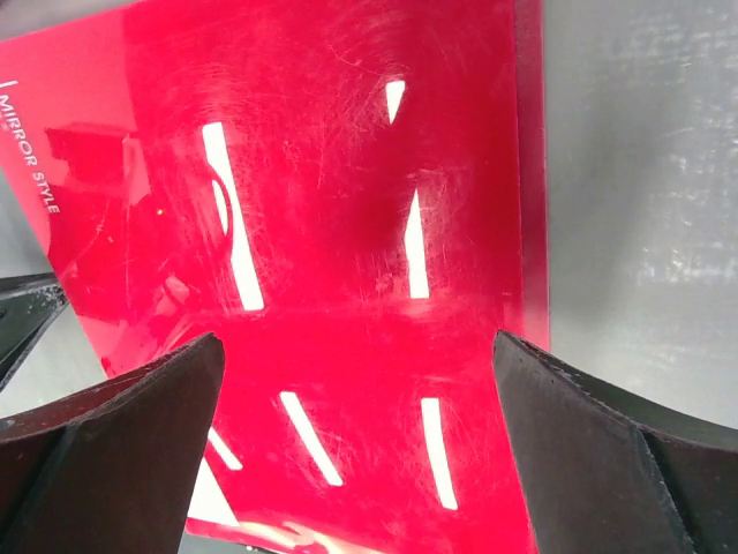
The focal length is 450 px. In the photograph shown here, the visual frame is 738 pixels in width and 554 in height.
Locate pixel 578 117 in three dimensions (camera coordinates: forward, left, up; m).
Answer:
(0.130, -0.061, 0.048)

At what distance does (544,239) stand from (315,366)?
110 millimetres

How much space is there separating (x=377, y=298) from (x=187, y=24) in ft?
0.38

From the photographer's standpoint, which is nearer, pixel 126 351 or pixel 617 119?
pixel 617 119

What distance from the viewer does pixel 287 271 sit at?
180 millimetres

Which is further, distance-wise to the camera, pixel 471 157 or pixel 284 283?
pixel 284 283

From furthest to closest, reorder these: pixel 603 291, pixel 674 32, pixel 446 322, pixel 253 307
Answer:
pixel 253 307 → pixel 446 322 → pixel 603 291 → pixel 674 32

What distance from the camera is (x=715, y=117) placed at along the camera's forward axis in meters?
0.12

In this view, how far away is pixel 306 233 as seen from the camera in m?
0.17

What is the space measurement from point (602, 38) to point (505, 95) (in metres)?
0.03

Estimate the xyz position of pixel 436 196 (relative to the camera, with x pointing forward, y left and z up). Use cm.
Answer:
(14.8, -2.2, 2.8)

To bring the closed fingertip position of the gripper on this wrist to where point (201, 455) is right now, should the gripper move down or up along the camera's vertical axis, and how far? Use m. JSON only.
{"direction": "down", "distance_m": 0.030}

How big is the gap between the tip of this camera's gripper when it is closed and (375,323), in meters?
0.03

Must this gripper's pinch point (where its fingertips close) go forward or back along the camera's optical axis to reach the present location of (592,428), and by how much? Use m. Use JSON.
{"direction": "back", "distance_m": 0.063}

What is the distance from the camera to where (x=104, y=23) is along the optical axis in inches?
6.53

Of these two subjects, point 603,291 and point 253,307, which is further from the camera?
point 253,307

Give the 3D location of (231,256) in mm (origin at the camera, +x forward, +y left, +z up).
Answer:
(186, 57, 10)

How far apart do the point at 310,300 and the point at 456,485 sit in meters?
0.11

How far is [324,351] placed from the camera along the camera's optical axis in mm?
195

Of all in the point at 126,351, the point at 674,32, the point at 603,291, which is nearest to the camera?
the point at 674,32

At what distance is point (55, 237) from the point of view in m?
0.22

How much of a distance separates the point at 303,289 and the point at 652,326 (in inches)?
4.93

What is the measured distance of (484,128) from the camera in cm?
13.6

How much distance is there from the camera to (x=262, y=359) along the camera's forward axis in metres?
0.21

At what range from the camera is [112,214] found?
0.20 meters

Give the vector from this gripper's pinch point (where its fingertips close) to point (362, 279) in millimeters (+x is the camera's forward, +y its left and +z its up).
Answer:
(23, -1, 21)

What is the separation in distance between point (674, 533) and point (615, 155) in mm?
102
